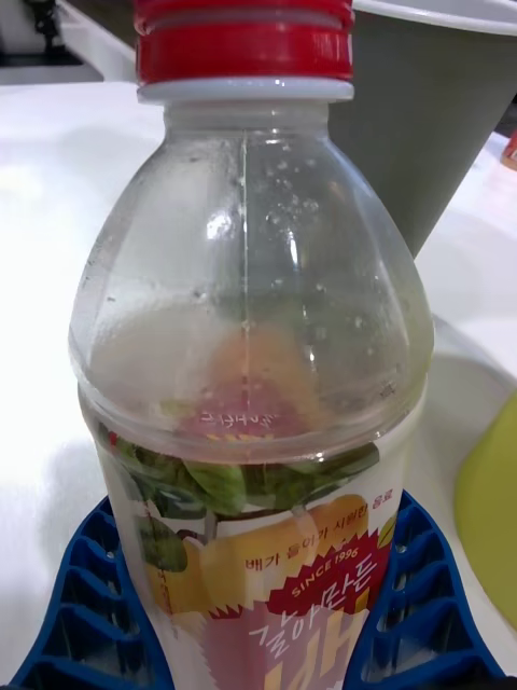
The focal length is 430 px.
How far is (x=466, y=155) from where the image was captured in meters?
0.24

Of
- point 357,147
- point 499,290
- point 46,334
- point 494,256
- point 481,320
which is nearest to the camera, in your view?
point 357,147

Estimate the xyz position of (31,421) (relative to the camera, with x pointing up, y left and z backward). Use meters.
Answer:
(-0.046, 0.141, -0.267)

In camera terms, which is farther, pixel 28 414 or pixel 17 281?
pixel 17 281

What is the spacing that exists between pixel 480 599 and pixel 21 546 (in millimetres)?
250

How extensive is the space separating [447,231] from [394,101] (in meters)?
0.37

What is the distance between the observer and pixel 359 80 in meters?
0.20

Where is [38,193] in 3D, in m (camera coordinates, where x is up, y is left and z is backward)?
(0.170, 0.237, -0.461)

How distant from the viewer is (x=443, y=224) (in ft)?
1.77

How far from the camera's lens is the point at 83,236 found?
0.42 meters

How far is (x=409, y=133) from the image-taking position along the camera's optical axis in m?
0.22

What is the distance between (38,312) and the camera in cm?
33.5

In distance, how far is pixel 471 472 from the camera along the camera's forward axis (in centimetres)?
25.6

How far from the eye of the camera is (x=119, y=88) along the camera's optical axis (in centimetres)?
72.7

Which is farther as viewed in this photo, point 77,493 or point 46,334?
point 46,334

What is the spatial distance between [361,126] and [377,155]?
19mm

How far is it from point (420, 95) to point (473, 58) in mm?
25
